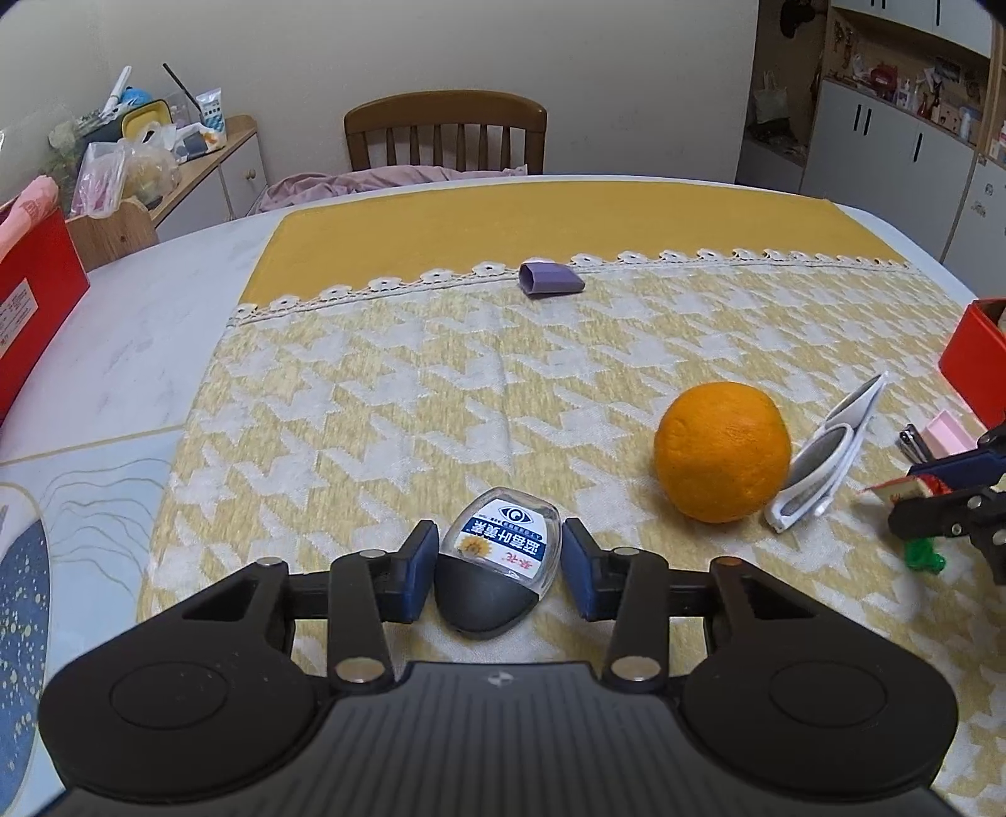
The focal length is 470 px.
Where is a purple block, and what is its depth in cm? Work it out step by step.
Pixel: (549, 279)
Opposite edges: (519, 279), (581, 279)
Size in the image = 581 - 519 = 62 px
True size: about 3.9 cm
Distance = focal length * true size / size in the image = 470 * 3.9 / 62 = 29.6 cm
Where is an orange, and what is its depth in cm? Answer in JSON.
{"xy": [723, 450], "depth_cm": 14.6}
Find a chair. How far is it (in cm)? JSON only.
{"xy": [446, 108], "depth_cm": 84.3}
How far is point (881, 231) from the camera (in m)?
0.442
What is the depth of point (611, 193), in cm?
41.4
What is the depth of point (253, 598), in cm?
7.8
